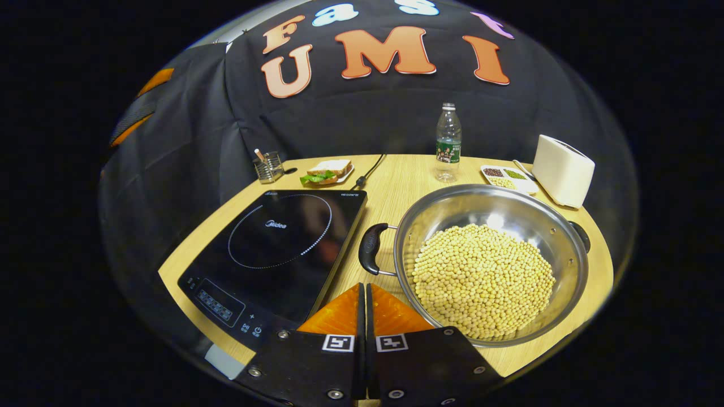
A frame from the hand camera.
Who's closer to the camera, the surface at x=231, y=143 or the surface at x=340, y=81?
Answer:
The surface at x=340, y=81, it seems.
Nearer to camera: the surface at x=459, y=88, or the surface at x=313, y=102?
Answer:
Should be the surface at x=459, y=88.
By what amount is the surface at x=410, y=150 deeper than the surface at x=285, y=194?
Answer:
Just about 29.1 centimetres.
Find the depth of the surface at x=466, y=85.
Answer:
About 41.2 centimetres.
